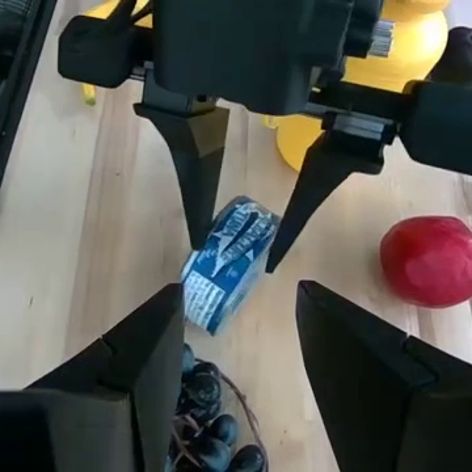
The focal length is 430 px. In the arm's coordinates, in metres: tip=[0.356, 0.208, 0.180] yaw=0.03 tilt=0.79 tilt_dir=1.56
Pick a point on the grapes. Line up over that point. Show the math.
Grapes: pixel (210, 422)
Spot straight below the gripper: (218, 375)
Offset right in the picture ≈ -0.004 m
Offset up in the picture ≈ -0.025 m
Picture right, in the arm's axes = (cos(yaw), sin(yaw)) = (cos(0.03), sin(0.03)) = (1.000, 0.030)
Picture up, in the arm's axes = (-sin(yaw), cos(yaw)) = (-0.030, 1.000)
Move = offset right × picture right + offset up × picture up = -0.004 × (1.000, 0.030) + (-0.025) × (-0.030, 1.000) = (-0.003, -0.025) m
New position = tip + move = (0.356, 0.208) + (-0.003, -0.025) = (0.353, 0.183) m
Length of the move = √((-0.003)² + (-0.025)²) = 0.025 m
Already lined up (within 0.02 m)? 0.025 ≥ 0.02, so no
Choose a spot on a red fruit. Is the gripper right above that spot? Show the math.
Red fruit: pixel (432, 260)
Spot straight below the gripper: (218, 375)
Offset right in the picture ≈ 0.136 m
Offset up in the picture ≈ 0.069 m
Picture right, in the arm's axes = (cos(yaw), sin(yaw)) = (cos(0.03), sin(0.03)) = (1.000, 0.030)
Picture up, in the arm's axes = (-sin(yaw), cos(yaw)) = (-0.030, 1.000)
Move = offset right × picture right + offset up × picture up = 0.136 × (1.000, 0.030) + 0.069 × (-0.030, 1.000) = (0.134, 0.073) m
New position = tip + move = (0.356, 0.208) + (0.134, 0.073) = (0.490, 0.281) m
Length of the move = √(0.134² + 0.073²) = 0.153 m
Lined up (within 0.02 m)? 0.153 ≥ 0.02, so no
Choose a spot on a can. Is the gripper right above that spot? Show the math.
Can: pixel (231, 266)
Spot straight below the gripper: (218, 375)
Offset right in the picture ≈ 0.006 m
Offset up in the picture ≈ 0.051 m
Picture right, in the arm's axes = (cos(yaw), sin(yaw)) = (cos(0.03), sin(0.03)) = (1.000, 0.030)
Picture up, in the arm's axes = (-sin(yaw), cos(yaw)) = (-0.030, 1.000)
Move = offset right × picture right + offset up × picture up = 0.006 × (1.000, 0.030) + 0.051 × (-0.030, 1.000) = (0.004, 0.051) m
New position = tip + move = (0.356, 0.208) + (0.004, 0.051) = (0.360, 0.259) m
Length of the move = √(0.004² + 0.051²) = 0.051 m
Lined up (within 0.02 m)? 0.051 ≥ 0.02, so no
